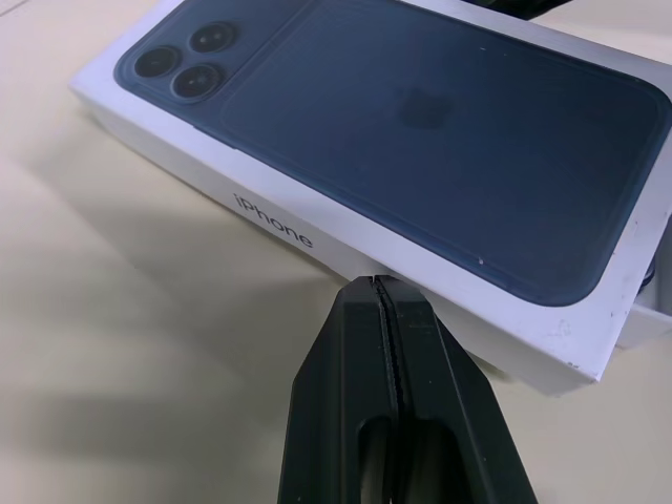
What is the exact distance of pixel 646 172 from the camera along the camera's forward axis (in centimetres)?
8.9

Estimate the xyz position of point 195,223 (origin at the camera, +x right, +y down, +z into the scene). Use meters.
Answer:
(-0.045, -0.010, 0.133)

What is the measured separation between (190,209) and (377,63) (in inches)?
2.91

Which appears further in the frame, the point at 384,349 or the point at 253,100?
the point at 253,100

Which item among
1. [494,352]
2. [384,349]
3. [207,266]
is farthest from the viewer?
[207,266]

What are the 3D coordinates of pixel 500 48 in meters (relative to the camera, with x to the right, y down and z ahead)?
(0.044, -0.055, 0.109)

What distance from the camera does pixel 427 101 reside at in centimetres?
9.9

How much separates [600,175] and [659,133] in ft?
0.056

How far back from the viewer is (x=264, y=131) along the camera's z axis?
0.108 meters

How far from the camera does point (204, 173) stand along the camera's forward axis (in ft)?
0.380

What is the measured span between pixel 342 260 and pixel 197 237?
0.182 ft

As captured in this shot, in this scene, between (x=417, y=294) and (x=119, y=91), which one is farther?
(x=119, y=91)

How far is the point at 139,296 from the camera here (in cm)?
12.3

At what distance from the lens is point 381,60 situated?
10.8 cm

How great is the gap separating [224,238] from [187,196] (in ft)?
0.070

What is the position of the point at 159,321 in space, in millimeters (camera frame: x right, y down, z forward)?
(-51, 20, 119)

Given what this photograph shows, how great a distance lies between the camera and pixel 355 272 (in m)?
0.100

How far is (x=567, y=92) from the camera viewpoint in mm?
99

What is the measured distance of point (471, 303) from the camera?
8.3 cm

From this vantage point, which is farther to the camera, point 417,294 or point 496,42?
point 496,42

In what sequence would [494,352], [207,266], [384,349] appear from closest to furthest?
1. [384,349]
2. [494,352]
3. [207,266]

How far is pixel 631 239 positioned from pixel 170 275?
120 mm
